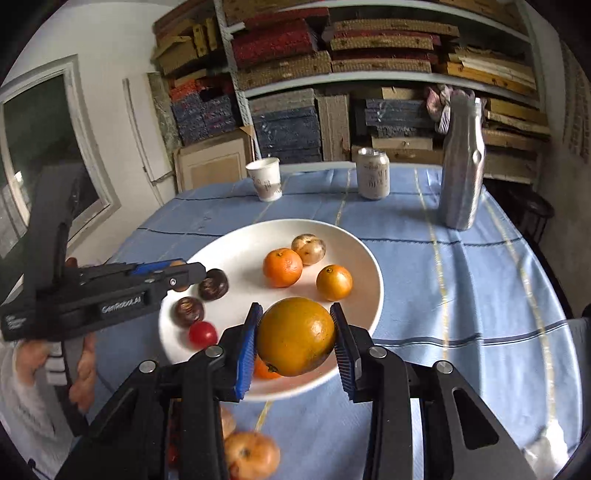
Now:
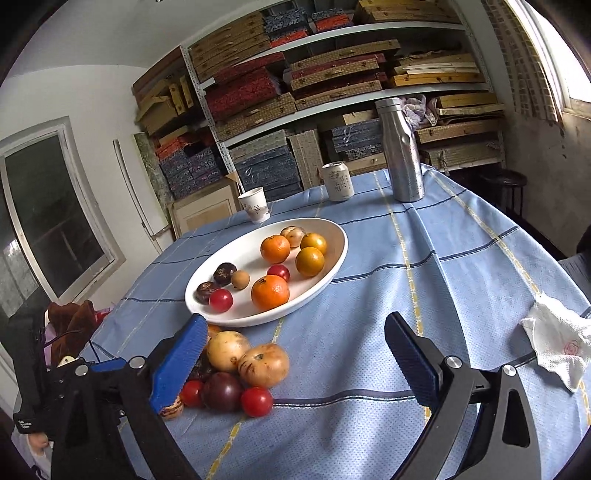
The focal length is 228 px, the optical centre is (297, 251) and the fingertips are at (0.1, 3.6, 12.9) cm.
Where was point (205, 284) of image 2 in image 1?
[186, 302]
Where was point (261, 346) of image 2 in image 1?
[249, 435]
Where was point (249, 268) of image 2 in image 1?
[244, 281]
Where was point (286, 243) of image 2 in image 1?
[298, 263]
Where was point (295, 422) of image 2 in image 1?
out of view
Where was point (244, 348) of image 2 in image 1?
[228, 427]
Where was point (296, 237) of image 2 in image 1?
[312, 255]
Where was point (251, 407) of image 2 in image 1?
out of view
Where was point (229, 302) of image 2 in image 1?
[213, 340]
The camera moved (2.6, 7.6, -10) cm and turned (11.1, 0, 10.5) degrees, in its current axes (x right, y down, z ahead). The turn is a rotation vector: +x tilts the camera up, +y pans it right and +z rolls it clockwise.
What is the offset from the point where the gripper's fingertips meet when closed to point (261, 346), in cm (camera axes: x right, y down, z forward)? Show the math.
Same point in image 1: (249, 435)
Lens distortion: too large to triangulate
Estimated depth: about 19.7 cm
Right of the camera: about -3.3 cm
Down from the camera: about 8.8 cm
From the fingertips = (right, down, depth) - fingertips = (-3.3, 8.8, 19.7) - (0.1, 3.6, 12.9) = (-3.4, 5.2, 6.8) cm
If I closed now, would that point be between the fingertips? no
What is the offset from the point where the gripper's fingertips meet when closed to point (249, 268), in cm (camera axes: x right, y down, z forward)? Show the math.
Same point in image 1: (244, 281)
Lens distortion: small
With the camera's turn undone = (244, 281) rotated by (-11.1, 0, -10.5) degrees = (252, 337)
Disparity in y = 337 - 268 = 69 px
Pixels from centre = 337 - 251 = 86 px
Depth = (focal length * move down - pixels from centre * move ahead) / disparity = (228 * 7.6 - 86 * (-10)) / 69 = (1732.8 - (-860)) / 69 = 2592.8 / 69 = 37.6 cm
Right of the camera = (x - centre x) * depth / focal length = (249 - 297) * 37.6 / 228 = -7.9 cm
Down from the camera = (y - centre y) * depth / focal length = (268 - 251) * 37.6 / 228 = 2.8 cm
From the fingertips = (right, down, depth) - fingertips = (-7.9, 2.8, 37.6) - (0.1, 3.6, 12.9) = (-8.0, -0.8, 24.7) cm
If I closed now, would that point be between the fingertips? no
